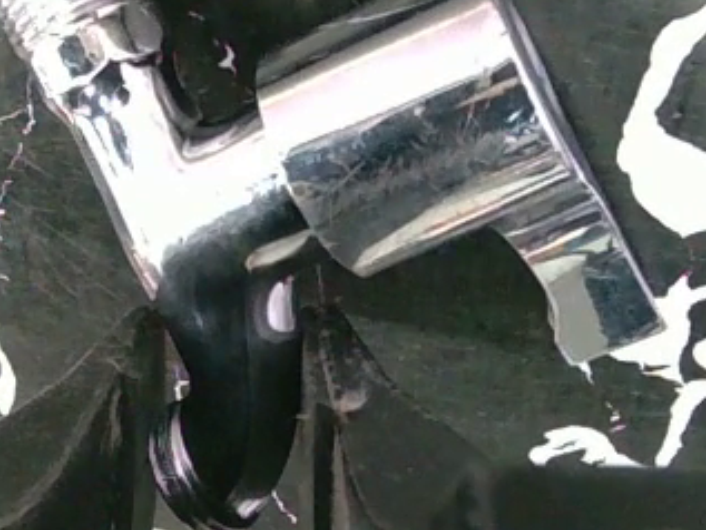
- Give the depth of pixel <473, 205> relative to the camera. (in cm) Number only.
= 11.4
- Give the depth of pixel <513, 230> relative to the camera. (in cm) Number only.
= 12.4
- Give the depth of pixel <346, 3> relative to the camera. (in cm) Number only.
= 12.5
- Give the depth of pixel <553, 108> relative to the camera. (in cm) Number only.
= 11.8
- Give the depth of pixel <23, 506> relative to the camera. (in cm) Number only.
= 7.1
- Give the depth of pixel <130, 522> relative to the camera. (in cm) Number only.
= 11.0
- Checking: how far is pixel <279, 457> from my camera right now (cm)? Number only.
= 13.2
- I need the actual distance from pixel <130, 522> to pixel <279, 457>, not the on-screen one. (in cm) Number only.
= 2.7
